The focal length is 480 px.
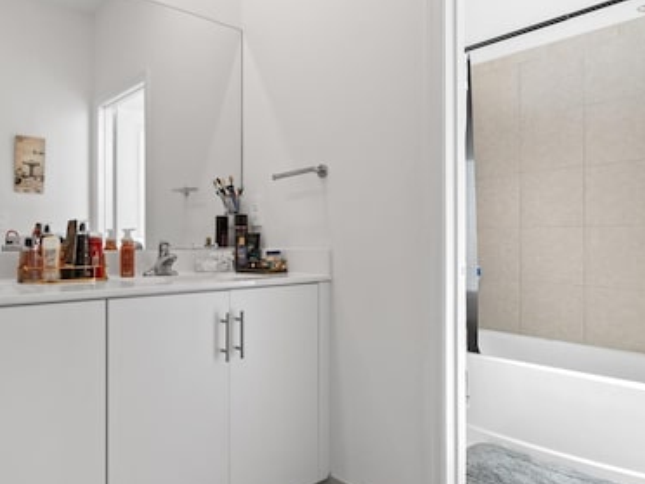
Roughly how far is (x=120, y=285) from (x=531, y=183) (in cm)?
262

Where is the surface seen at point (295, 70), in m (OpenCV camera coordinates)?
(-0.13, -0.71, 2.00)

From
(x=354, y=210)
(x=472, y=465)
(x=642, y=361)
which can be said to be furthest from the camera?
(x=642, y=361)

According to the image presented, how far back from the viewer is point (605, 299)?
115 inches

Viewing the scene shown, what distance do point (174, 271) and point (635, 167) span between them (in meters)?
2.43

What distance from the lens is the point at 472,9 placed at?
3328 mm

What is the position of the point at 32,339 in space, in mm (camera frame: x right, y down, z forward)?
(-714, 240, 1070)

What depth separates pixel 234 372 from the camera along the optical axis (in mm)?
1562

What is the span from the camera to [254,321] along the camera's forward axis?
1624 mm

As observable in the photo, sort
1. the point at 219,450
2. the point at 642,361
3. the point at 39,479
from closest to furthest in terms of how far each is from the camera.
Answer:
the point at 39,479, the point at 219,450, the point at 642,361

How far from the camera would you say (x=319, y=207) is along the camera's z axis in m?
1.92

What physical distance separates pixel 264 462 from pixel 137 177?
1.20 meters

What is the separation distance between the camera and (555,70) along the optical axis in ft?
10.2

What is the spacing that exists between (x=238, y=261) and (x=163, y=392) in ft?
2.50

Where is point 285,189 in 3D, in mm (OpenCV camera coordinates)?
(-173, -222, 2049)

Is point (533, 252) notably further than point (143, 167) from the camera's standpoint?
Yes

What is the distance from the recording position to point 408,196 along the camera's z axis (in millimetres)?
1663

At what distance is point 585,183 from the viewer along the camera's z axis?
118 inches

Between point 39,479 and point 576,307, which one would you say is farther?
point 576,307

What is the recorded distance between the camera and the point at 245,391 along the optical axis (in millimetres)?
1594

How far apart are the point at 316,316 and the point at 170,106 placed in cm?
111

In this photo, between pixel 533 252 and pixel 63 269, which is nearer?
pixel 63 269

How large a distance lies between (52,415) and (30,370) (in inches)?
5.3
